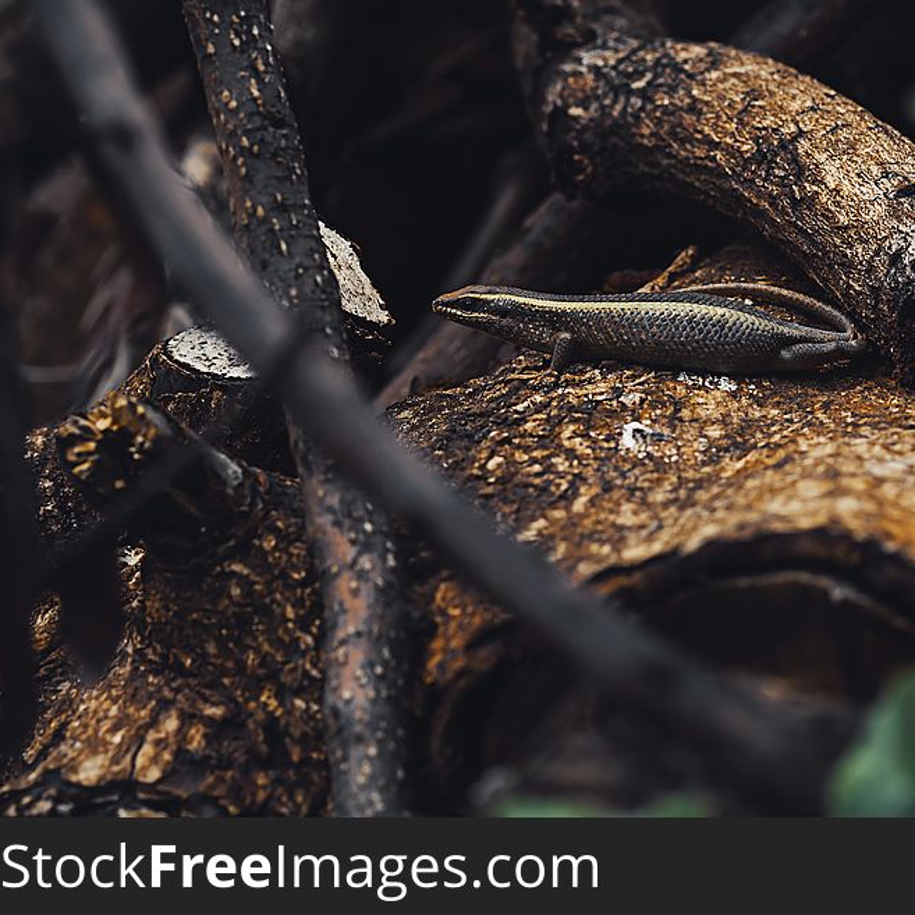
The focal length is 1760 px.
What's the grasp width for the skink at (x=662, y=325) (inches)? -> 0.7 in.
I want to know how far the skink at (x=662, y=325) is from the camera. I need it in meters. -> 0.419 m.
